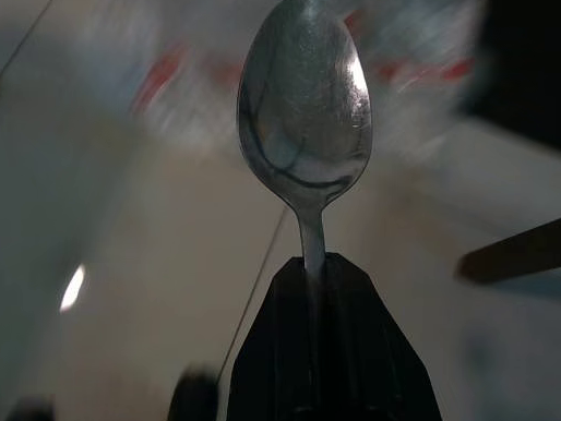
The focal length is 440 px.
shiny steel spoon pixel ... [303, 100]
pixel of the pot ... not in view
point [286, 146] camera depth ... 11.9 centimeters
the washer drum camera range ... washer drum not visible
